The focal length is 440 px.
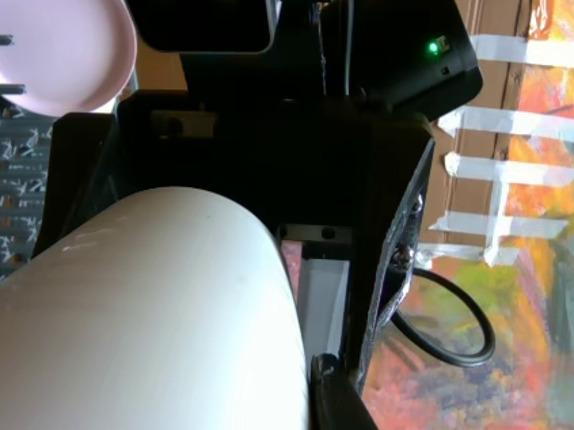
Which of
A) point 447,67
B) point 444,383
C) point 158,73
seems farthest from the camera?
point 444,383

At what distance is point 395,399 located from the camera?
3.919ft

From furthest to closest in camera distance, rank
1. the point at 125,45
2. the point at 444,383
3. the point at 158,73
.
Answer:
the point at 444,383
the point at 158,73
the point at 125,45

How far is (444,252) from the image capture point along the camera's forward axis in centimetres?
104.7

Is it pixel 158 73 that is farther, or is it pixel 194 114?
pixel 158 73

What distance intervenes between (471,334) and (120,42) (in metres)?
1.025

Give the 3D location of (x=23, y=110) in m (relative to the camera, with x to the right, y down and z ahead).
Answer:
(-0.334, -0.133, 0.565)

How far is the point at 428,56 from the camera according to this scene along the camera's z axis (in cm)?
18.9

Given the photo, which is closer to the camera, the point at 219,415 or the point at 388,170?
the point at 219,415

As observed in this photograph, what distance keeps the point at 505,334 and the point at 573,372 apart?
226mm

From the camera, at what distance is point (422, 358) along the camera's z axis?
1149 mm

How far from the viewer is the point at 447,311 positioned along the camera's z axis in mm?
1095

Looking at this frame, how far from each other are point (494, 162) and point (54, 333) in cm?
104.0

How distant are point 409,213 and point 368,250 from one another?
0.021m

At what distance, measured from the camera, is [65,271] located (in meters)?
0.080

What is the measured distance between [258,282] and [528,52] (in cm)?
100.3

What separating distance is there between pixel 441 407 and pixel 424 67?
1.222 metres

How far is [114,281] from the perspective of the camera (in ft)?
0.257

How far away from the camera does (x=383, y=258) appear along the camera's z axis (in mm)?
120

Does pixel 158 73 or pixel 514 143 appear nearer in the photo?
pixel 158 73

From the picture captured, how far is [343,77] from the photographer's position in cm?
19.5

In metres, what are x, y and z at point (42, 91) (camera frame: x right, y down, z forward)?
(-0.301, -0.152, 0.549)

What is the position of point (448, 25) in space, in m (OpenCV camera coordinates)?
(0.068, -0.080, 0.182)
